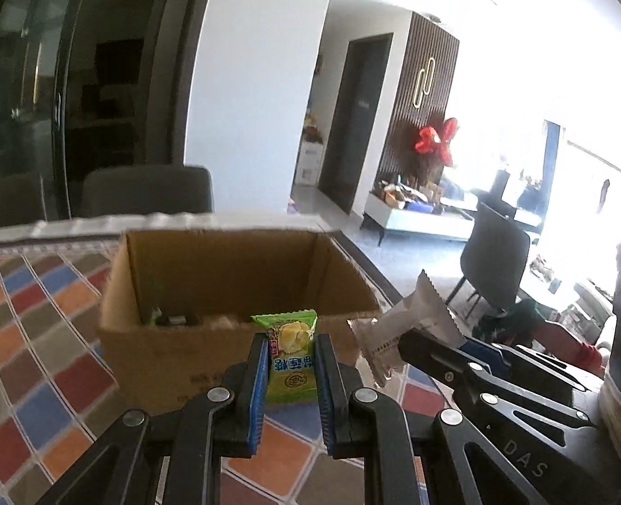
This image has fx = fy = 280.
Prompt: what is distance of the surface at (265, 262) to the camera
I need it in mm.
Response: It's about 334 mm away.

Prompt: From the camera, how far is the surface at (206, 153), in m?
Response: It's roughly 1.275 m from the lens.

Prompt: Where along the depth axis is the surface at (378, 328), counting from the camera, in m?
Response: Around 0.163 m.

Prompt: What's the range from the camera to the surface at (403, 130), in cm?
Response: Close to 241.0 cm.

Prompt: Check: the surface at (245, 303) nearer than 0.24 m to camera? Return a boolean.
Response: False

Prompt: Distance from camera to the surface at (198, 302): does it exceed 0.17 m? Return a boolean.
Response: True

